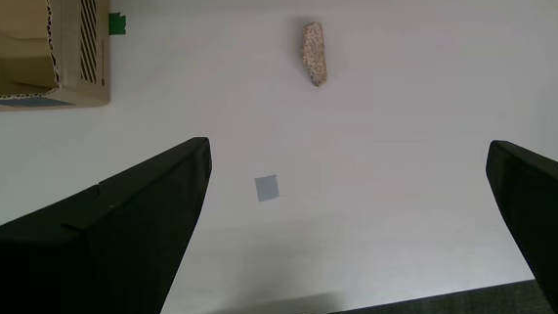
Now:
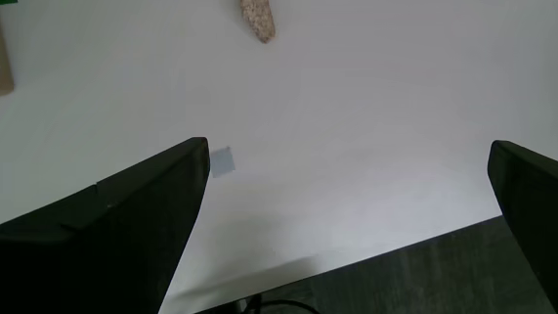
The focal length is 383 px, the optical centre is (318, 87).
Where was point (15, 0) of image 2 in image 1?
[123, 32]
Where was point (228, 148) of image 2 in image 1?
[274, 175]
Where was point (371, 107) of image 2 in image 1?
[405, 156]
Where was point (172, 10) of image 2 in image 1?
[239, 52]
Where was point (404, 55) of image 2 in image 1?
[438, 112]
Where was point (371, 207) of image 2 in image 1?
[399, 255]
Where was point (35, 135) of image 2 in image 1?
[113, 145]
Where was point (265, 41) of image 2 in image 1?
[318, 85]
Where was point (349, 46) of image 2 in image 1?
[388, 99]
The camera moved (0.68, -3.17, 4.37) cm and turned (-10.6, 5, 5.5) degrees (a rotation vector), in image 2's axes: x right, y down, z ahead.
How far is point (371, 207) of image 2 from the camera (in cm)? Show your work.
Same point in image 1: (399, 255)
Lens distortion: small
Without the rotation = (399, 255) rotated by (10.6, -5, -5.5) degrees = (372, 168)
Shift in y = 168 - 207 = -39 px
Pixels from centre = 168 - 87 = 81 px
Depth = (focal length · move down - pixels from centre · move ahead) / shift = (383 · (-3.17) - 81 · 4.37) / (-39) = (-1214.11 - 353.97) / (-39) = -1568.08 / (-39) = 40.2 cm
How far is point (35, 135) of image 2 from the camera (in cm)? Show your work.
Same point in image 1: (113, 145)
Lens distortion: small
Without the rotation = (113, 145) rotated by (10.6, -5, -5.5) degrees = (75, 97)
Shift in x = 75 - 35 = 40 px
Pixels from centre = 75 - 318 = -243 px
Depth = (focal length · move right - pixels from centre · move ahead) / shift = (383 · 0.68 - (-243) · 4.37) / 40 = (260.44 - (-1061.91)) / 40 = 1322.35 / 40 = 33.1 cm
